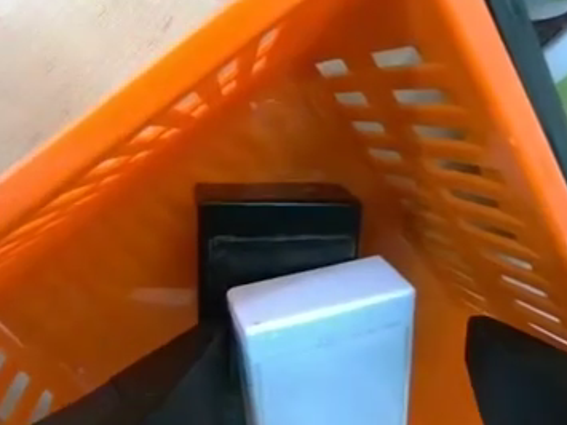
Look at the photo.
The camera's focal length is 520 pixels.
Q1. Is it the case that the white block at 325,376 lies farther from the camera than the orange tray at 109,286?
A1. no

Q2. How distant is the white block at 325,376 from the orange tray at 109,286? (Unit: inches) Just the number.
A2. 2.3

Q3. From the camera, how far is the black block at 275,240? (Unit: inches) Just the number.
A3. 4.1

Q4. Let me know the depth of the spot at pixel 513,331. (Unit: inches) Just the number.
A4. 3.7

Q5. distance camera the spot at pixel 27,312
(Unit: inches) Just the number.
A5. 4.7

